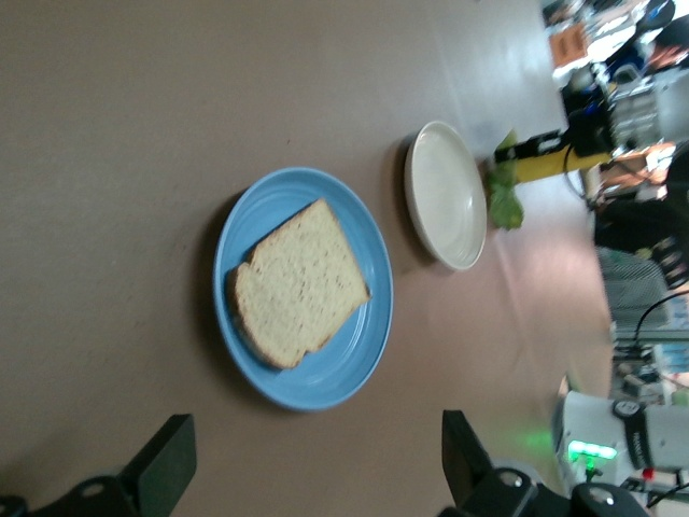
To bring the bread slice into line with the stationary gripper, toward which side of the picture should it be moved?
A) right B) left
A
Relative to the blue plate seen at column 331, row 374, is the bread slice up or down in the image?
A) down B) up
B
